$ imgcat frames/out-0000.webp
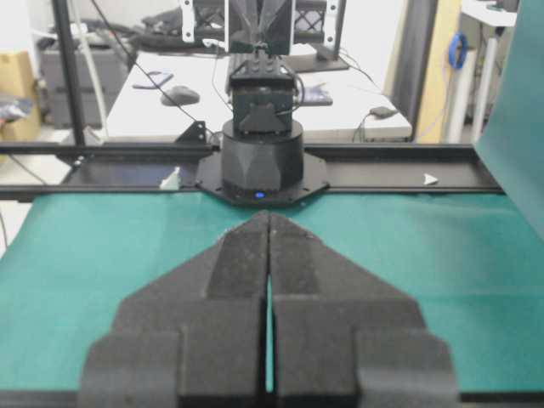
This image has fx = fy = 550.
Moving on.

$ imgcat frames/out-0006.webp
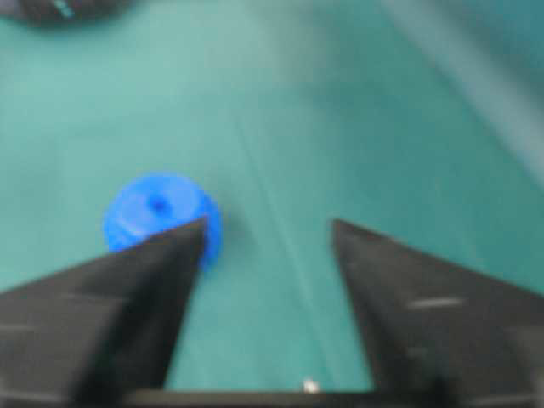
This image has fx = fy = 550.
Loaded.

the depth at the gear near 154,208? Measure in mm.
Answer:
Roughly 384 mm.
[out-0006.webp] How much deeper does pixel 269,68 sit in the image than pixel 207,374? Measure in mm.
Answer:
Roughly 234 mm.
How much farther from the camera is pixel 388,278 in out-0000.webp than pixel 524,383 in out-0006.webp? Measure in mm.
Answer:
563 mm.
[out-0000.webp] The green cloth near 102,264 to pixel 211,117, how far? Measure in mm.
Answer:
Roughly 553 mm.
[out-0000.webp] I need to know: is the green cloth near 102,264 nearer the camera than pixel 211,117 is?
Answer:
Yes.
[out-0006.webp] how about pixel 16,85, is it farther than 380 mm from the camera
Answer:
Yes.
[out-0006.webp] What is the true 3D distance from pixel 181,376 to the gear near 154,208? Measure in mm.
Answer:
Roughly 116 mm.
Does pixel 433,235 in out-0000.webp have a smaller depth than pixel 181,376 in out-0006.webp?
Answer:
No.
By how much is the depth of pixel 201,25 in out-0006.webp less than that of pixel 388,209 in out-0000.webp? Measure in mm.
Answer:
152 mm.
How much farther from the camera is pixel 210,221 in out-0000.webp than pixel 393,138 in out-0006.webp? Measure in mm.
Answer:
254 mm.
